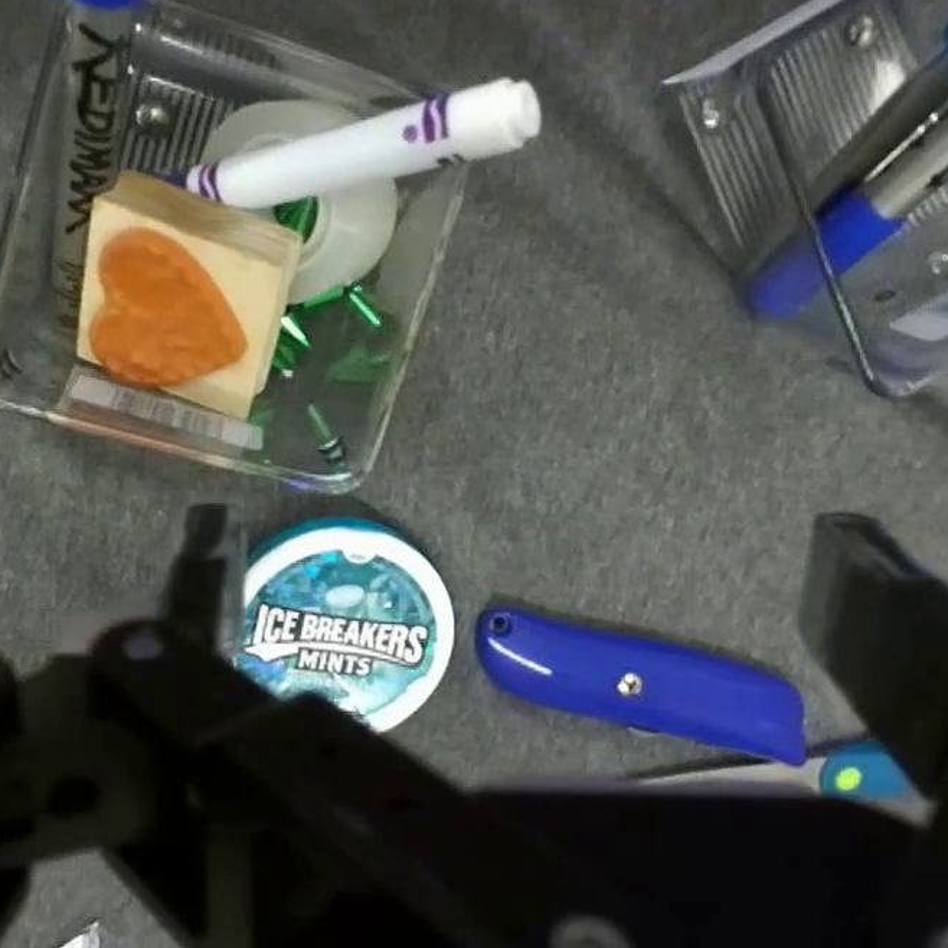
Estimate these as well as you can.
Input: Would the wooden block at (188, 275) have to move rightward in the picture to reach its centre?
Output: yes
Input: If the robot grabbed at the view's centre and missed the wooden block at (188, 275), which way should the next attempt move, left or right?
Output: left
